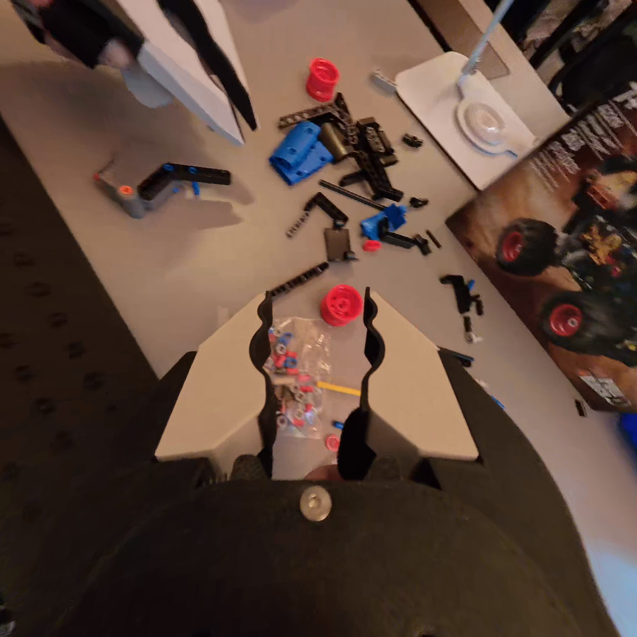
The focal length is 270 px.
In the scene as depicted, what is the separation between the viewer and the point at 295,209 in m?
0.246

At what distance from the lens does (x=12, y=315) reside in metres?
0.151

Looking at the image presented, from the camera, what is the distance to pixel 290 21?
303mm

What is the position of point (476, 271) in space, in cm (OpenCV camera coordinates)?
(17.2, -5.1, 29.1)

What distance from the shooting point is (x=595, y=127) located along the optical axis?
0.177 meters

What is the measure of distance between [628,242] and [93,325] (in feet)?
1.215

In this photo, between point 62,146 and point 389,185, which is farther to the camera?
point 389,185

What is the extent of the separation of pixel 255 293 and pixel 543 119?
521 mm

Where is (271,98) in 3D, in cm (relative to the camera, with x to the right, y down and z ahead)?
(-4.7, -22.1, 26.8)

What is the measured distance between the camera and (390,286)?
255 millimetres

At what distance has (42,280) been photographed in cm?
16.0

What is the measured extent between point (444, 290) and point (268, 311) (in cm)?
21.2

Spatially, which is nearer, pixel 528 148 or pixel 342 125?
pixel 342 125

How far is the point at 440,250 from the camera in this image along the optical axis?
283mm

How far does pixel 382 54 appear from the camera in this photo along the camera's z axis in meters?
0.336

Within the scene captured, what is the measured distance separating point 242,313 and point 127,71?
0.183 metres

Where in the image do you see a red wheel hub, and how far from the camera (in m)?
(341, 305), 0.223 m

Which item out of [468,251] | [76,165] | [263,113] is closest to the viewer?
[76,165]
